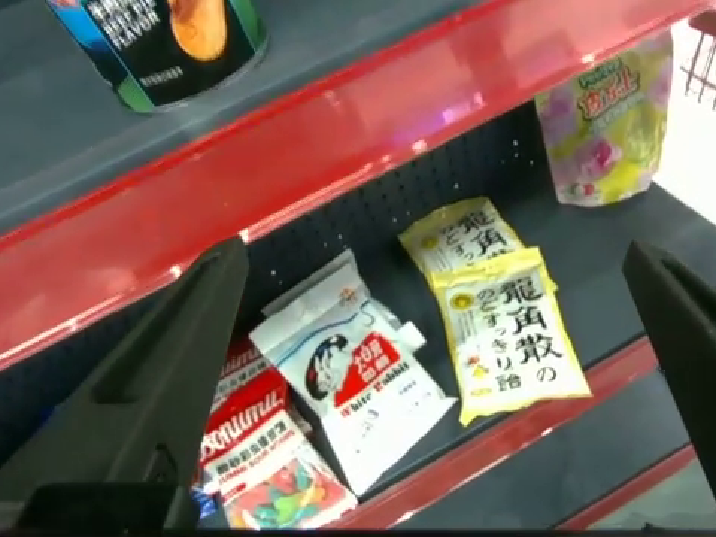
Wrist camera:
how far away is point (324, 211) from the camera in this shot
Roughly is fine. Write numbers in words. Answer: sixty-one centimetres
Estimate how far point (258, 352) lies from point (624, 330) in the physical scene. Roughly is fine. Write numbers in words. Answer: forty-two centimetres
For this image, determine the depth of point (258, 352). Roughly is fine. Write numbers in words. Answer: sixty-one centimetres
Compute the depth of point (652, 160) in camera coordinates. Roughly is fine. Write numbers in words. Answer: fifty-eight centimetres
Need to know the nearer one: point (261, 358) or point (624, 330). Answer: point (624, 330)
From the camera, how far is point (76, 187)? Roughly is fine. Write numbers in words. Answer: eighteen centimetres
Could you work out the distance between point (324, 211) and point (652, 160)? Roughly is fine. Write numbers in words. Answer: forty-two centimetres
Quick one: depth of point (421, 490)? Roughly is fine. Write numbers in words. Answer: forty-nine centimetres
